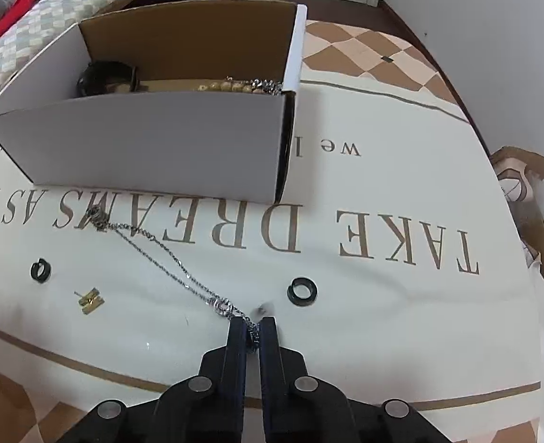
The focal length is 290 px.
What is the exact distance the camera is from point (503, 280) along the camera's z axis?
0.476ft

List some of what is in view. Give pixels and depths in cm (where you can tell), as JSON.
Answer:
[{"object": "silver chain necklace", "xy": [159, 256]}, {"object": "cream tablecloth", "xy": [396, 308], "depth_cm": 13.3}, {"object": "torn cardboard package", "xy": [529, 194]}, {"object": "small gold earring", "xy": [90, 300], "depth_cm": 12.5}, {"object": "white cardboard box", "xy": [159, 146], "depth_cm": 12.4}]

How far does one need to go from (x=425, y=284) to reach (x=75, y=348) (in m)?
0.186

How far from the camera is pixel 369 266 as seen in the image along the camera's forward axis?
143 mm

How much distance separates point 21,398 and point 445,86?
428 mm

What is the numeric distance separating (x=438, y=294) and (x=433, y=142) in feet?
0.399

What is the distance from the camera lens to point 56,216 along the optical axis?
0.487ft

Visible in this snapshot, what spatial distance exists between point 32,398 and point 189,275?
4.57 inches

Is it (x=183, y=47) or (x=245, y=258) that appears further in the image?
(x=183, y=47)

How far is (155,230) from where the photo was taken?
14.7 cm

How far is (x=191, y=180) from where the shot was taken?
14.6 centimetres

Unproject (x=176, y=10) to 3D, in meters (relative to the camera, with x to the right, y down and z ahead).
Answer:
(-0.064, -0.154, 0.163)

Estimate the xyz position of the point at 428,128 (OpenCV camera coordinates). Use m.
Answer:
(0.127, -0.078, 0.206)

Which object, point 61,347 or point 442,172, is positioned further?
point 442,172

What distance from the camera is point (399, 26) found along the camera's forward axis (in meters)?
1.342

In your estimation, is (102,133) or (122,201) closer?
(102,133)

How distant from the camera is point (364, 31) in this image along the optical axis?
0.962ft

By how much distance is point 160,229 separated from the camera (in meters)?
0.147
